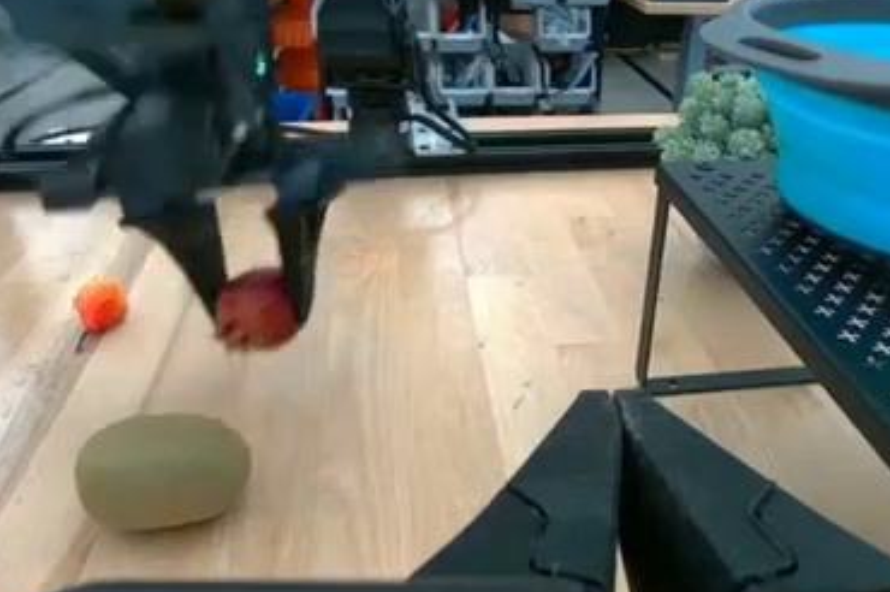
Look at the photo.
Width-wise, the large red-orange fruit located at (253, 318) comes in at 4.0 cm.
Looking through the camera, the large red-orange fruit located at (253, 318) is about 41.1 cm away.
